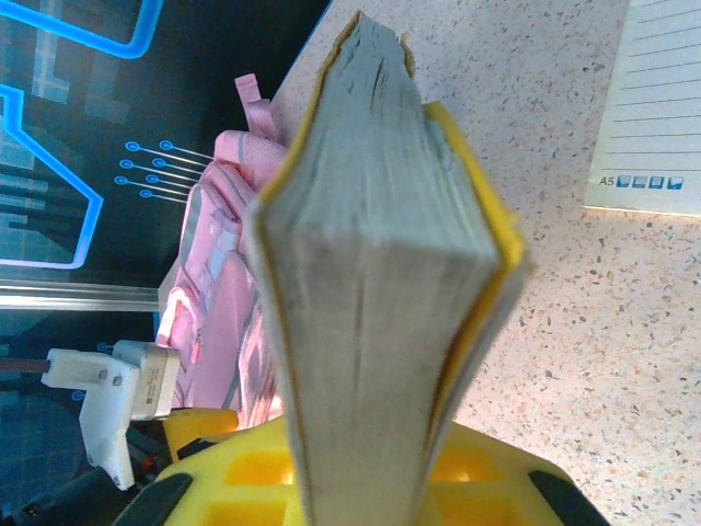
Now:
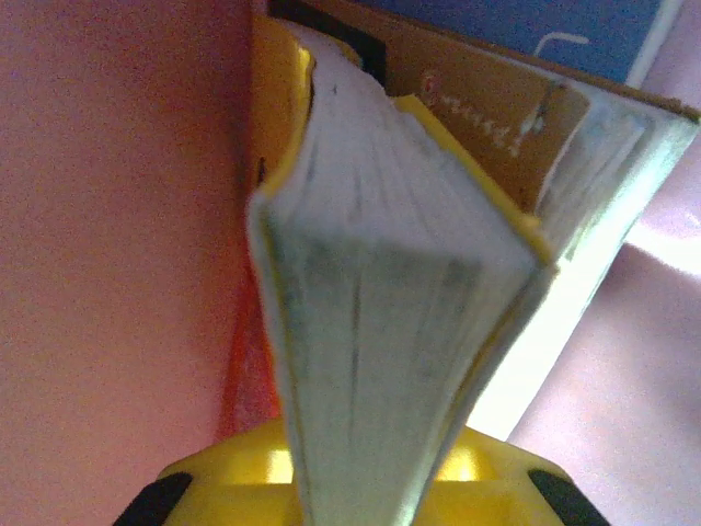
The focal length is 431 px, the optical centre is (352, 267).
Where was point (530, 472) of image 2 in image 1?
on the gripper
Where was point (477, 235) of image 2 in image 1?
moved
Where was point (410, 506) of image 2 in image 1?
moved
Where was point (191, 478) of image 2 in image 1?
on the gripper
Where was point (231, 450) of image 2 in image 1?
on the gripper
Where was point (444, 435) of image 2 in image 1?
on the gripper
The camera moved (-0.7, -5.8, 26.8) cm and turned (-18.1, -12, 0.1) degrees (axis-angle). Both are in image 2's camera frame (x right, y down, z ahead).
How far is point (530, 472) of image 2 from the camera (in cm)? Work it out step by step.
In image 1: it moves with the camera, so can't triangulate
Depth ≈ 6.2 cm
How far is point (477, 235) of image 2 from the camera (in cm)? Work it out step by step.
In image 1: it moved, so can't triangulate
Depth ≈ 5.2 cm
